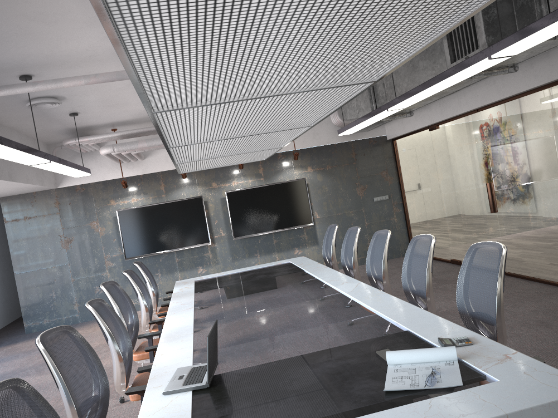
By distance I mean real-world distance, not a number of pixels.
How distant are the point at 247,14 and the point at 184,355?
2.49 metres

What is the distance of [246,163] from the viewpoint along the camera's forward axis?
970cm

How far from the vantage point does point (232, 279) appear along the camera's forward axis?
640 centimetres

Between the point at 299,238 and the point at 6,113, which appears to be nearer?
the point at 6,113

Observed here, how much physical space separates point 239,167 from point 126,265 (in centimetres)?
284

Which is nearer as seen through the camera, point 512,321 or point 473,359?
point 473,359

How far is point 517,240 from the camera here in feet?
22.2

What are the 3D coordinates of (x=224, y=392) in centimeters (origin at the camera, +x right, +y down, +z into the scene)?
(-28, 97, 261)

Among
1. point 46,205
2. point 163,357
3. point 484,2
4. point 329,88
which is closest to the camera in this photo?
point 484,2

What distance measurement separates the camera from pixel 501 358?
7.92 ft

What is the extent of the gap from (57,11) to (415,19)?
2.88 meters

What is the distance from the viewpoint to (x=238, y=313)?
4.40 metres

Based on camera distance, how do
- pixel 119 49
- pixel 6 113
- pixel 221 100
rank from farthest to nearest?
pixel 6 113 > pixel 221 100 > pixel 119 49

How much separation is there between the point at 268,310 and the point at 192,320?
0.69 metres

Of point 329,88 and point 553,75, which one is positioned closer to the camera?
point 329,88

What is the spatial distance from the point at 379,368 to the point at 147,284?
4.46 m

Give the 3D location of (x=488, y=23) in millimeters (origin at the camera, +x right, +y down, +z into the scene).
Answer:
(1882, -1671, 4446)

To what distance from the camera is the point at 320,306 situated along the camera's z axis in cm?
412

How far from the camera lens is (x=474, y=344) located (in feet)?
8.73

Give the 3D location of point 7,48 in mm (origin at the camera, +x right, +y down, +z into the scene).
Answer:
(-2308, -1369, 4205)

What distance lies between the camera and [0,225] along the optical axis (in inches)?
432

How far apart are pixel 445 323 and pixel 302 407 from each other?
1257mm

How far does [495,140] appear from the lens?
684cm
